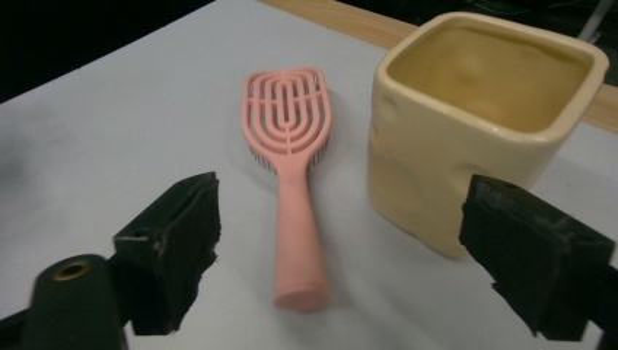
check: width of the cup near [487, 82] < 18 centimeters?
Yes.
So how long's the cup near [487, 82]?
13.0 centimeters.
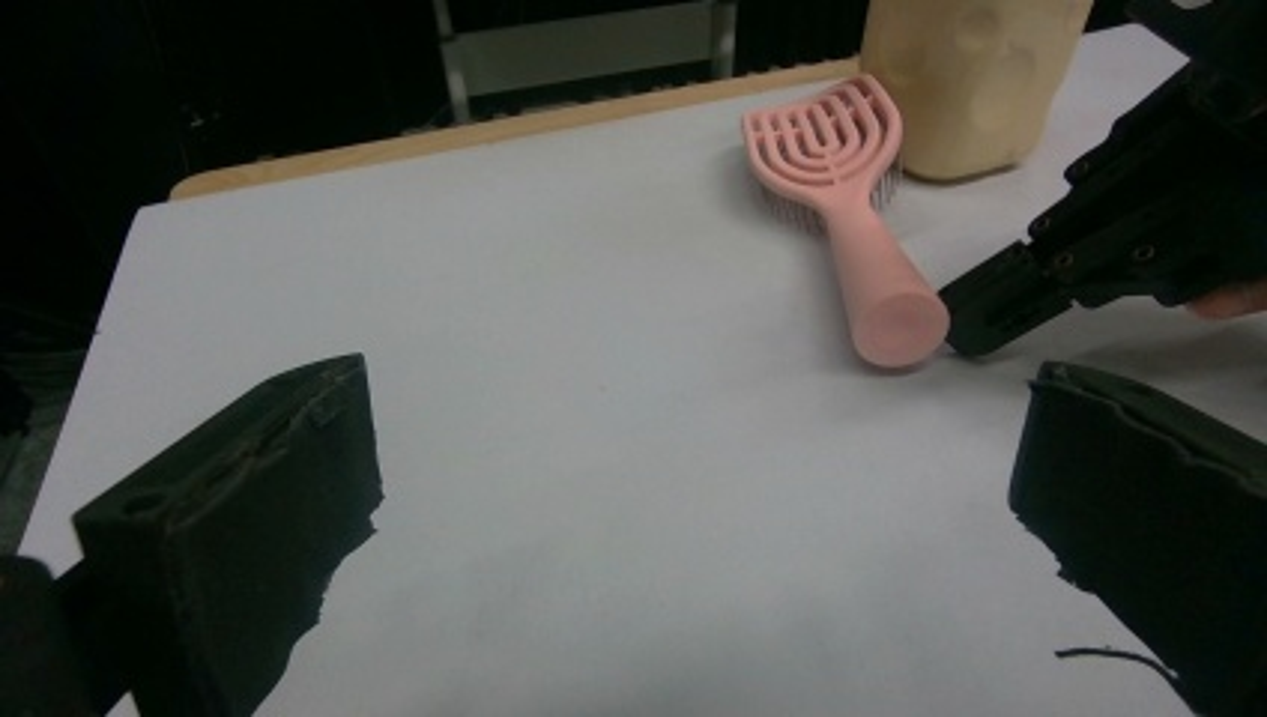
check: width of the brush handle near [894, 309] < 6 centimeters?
Yes.
